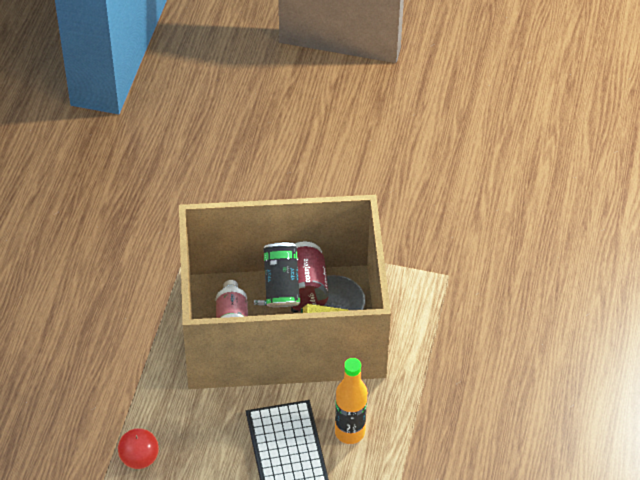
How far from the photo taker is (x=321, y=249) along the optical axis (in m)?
3.679

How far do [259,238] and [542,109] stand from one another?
164.8 centimetres

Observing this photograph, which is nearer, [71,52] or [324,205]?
[324,205]

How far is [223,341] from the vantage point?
3.417 m

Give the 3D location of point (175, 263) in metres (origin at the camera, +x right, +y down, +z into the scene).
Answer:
(-0.385, 0.063, 4.687)

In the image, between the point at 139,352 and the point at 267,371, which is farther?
the point at 139,352

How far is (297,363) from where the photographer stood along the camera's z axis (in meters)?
3.494

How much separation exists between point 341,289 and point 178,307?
13.45 inches

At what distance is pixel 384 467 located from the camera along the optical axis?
11.244 ft

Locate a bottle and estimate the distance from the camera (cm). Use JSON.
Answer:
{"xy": [351, 405], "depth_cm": 335.2}

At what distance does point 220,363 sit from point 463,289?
130.6 centimetres

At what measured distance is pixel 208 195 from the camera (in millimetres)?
4836

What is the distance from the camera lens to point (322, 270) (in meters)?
3.576

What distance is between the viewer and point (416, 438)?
14.279 feet

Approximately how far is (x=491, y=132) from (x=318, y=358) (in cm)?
167.2

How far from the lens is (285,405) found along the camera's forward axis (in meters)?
3.498

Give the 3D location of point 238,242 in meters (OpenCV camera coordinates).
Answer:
(-0.169, 0.005, 3.640)

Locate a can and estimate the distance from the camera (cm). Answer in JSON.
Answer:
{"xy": [281, 275], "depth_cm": 347.8}

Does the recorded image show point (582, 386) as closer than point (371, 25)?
Yes
